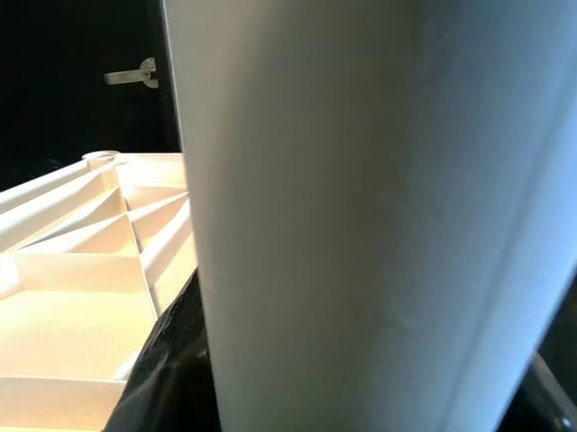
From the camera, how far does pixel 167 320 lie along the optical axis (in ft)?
0.227

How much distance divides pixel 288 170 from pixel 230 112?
0.011 m

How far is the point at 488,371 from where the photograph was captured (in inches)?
2.38

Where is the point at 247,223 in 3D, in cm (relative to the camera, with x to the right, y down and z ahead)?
(-0.6, 0.2, 5.3)

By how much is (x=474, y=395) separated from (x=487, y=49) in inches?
2.20

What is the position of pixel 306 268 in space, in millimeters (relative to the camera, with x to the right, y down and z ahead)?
(3, 9, 53)

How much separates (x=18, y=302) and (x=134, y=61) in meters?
0.652

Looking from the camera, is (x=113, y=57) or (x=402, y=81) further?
(x=113, y=57)

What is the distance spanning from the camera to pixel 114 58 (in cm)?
78.2

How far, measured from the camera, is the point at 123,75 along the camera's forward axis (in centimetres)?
78.3

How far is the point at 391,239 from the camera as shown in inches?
1.94

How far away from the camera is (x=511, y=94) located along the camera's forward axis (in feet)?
0.140

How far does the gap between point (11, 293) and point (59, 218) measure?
0.162 metres

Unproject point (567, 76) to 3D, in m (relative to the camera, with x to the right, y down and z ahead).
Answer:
(0.034, -0.016, 0.043)

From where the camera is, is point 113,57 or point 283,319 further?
point 113,57

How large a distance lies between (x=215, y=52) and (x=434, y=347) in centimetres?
5.4

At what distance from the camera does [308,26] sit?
0.042 meters

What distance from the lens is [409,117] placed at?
0.142 ft

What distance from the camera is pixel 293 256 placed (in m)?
0.053

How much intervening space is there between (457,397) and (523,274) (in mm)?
24
